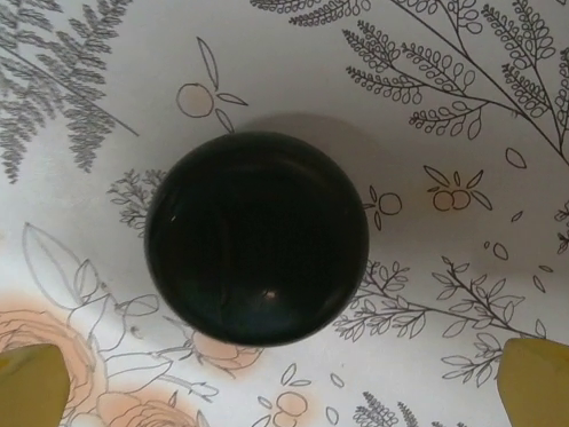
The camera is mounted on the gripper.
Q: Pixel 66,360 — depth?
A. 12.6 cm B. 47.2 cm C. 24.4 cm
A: A. 12.6 cm
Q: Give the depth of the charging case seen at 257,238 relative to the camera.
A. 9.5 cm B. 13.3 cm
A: A. 9.5 cm
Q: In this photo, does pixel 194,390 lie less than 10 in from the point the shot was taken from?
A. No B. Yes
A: B. Yes
